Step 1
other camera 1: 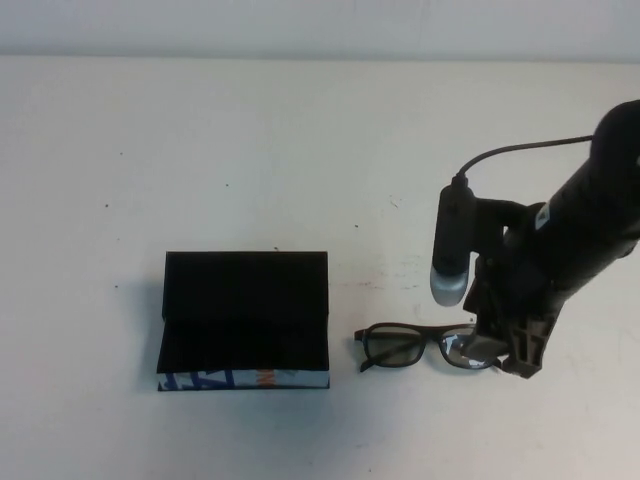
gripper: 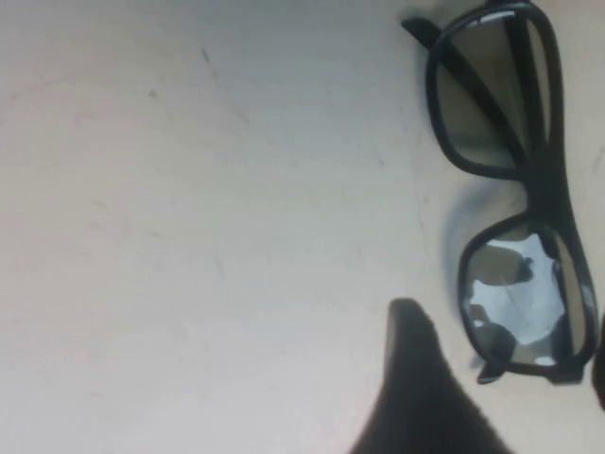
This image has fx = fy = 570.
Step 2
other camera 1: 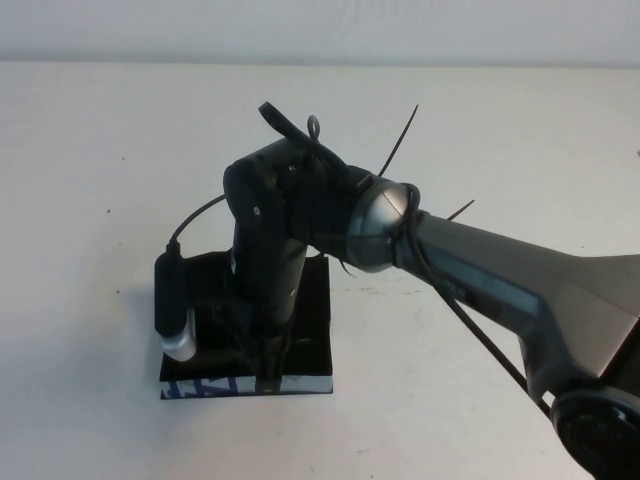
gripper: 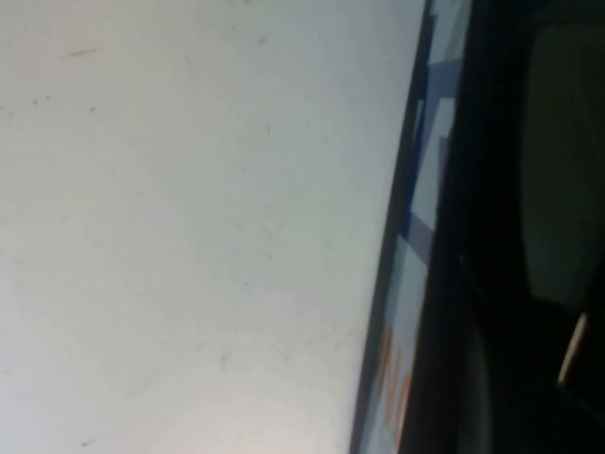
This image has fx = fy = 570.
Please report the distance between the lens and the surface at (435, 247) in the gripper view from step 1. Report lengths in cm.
24.2cm.
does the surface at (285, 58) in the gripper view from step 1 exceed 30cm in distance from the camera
nope
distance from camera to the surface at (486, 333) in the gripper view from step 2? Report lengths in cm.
That's 10.1cm.
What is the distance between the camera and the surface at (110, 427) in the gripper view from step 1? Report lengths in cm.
24.3cm or so.
